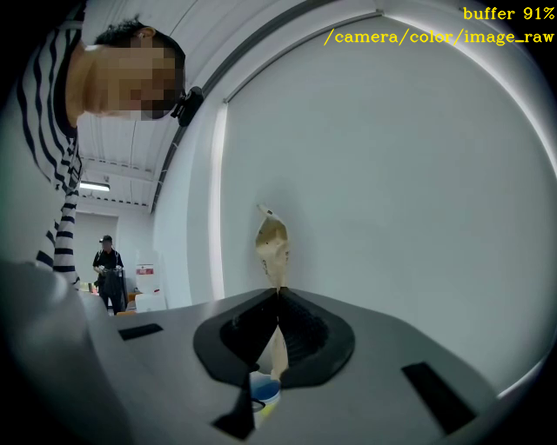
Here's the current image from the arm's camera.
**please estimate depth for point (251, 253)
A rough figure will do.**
19 inches

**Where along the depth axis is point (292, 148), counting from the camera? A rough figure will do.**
17 inches

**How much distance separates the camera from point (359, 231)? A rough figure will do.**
11 inches

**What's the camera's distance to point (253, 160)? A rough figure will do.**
21 inches

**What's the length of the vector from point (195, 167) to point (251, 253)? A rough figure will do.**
22 inches

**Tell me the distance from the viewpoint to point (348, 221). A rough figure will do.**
12 inches

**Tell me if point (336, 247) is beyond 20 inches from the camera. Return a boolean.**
false

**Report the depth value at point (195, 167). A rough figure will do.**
24 inches

